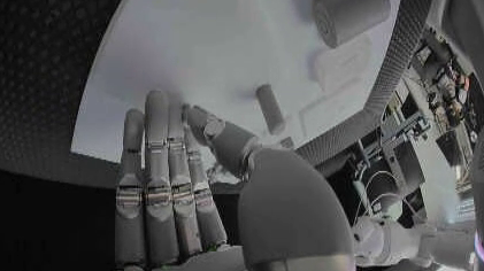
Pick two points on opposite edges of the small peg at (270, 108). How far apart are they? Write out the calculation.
Actual size ≈ 4.0 cm
Edges: (261, 85), (279, 132)
Apparent size = sqrt((279 - 261)^2 + (132 - 85)^2) = 50 px
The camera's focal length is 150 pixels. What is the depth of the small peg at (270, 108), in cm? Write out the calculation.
Depth = focal length * actual size / apparent size = 150 * 4.0 / 50 = 12.0 cm
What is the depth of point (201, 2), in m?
0.069
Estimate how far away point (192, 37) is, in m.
0.085
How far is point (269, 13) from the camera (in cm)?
8.6
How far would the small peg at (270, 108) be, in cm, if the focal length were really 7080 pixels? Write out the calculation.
Depth = focal length * actual size / apparent size = 7080 * 4.0 / 50 = 566.4 cm
